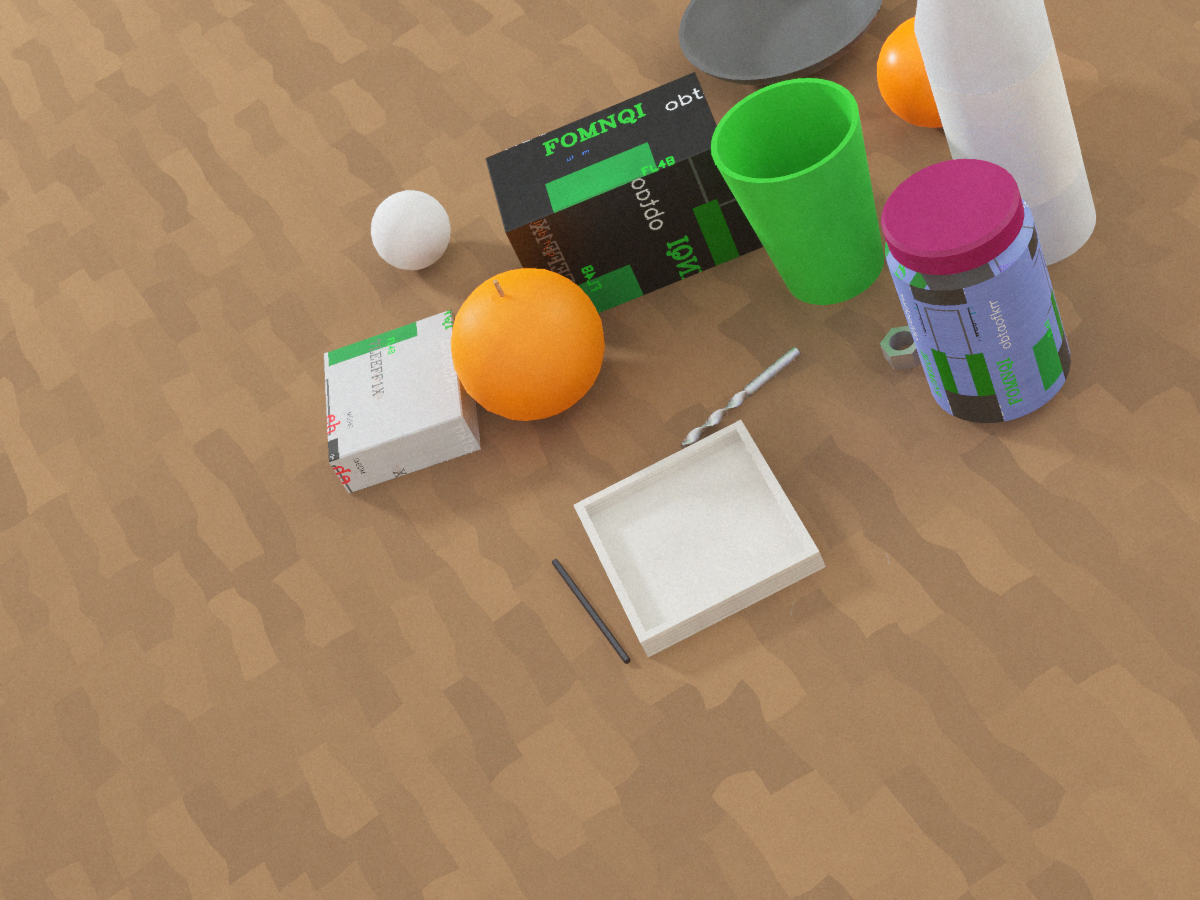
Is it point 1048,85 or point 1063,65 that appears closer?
point 1048,85

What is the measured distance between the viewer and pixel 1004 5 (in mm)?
1029

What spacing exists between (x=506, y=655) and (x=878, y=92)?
0.399 metres

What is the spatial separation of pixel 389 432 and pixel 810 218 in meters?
0.242

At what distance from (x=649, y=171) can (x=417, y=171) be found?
237 millimetres

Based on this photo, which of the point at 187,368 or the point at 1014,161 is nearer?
the point at 1014,161

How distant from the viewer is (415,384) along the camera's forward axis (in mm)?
1190

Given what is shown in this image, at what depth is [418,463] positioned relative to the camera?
1.181 metres

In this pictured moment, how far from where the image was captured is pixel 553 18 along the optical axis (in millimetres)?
1415

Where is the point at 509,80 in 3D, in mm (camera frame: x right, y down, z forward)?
(-55, -224, 1387)

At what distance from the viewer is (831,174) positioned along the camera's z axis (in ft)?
3.595

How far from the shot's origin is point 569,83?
1364mm

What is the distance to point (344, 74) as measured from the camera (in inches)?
57.13

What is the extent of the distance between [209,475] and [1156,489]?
51.0cm

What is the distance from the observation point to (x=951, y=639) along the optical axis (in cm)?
100.0

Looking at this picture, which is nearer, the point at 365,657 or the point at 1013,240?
the point at 1013,240

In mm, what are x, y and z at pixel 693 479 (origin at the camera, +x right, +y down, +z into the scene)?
(45, 14, 1112)
